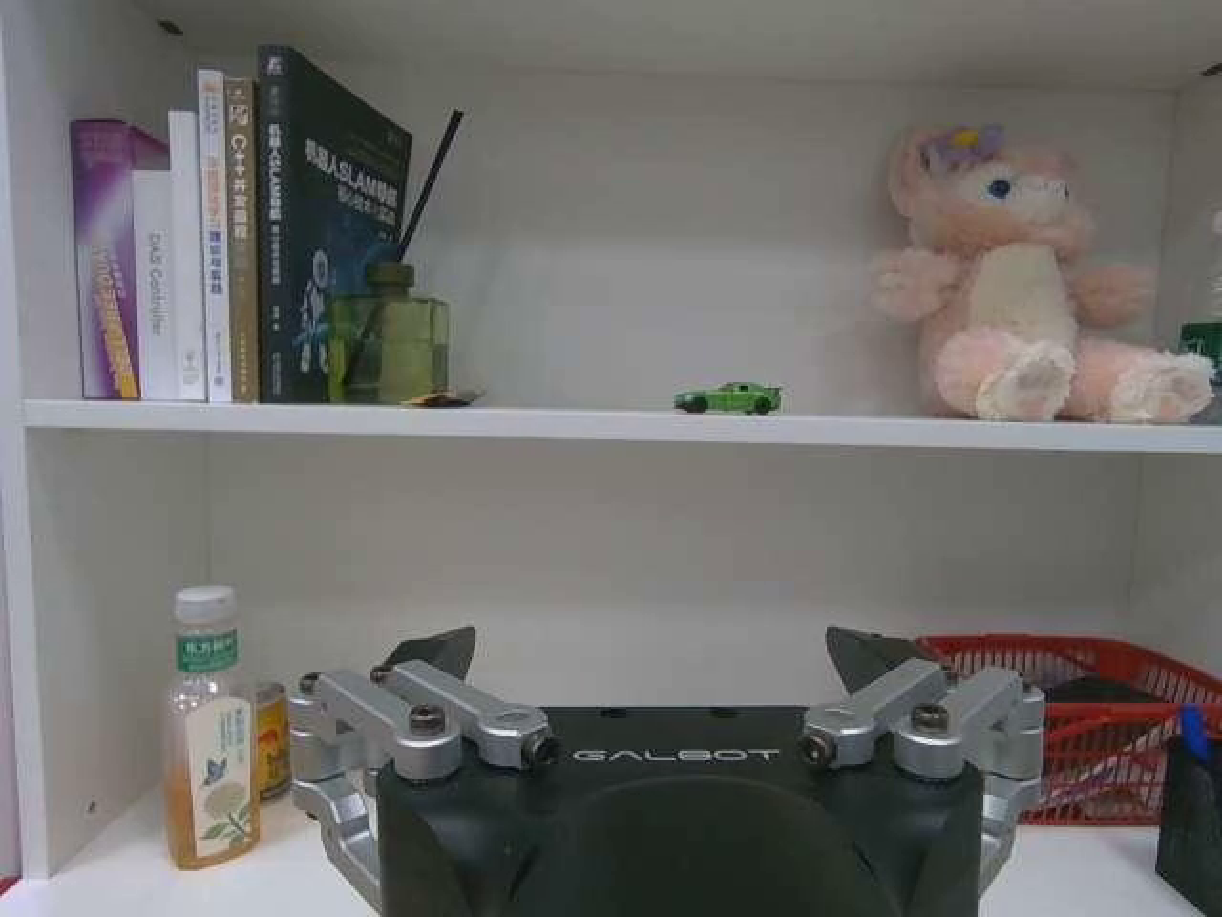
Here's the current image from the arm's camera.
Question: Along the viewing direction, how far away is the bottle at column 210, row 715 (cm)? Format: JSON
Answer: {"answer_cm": 55}

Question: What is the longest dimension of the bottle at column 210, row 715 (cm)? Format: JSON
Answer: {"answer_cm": 21}

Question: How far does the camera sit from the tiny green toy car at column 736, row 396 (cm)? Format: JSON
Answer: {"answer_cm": 57}

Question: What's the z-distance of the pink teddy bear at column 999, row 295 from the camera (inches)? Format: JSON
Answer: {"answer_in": 25}

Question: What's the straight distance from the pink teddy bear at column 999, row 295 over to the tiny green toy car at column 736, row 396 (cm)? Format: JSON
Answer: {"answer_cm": 26}

